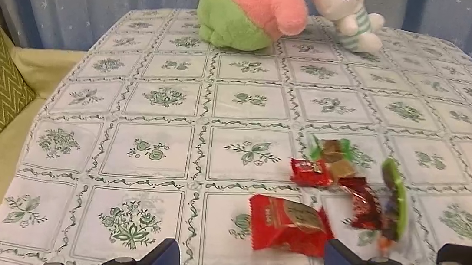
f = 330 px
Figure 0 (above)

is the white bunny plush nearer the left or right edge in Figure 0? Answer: right
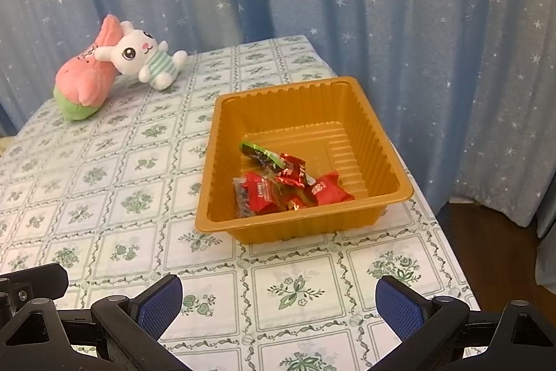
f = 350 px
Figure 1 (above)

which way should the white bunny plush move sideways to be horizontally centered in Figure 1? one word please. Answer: right
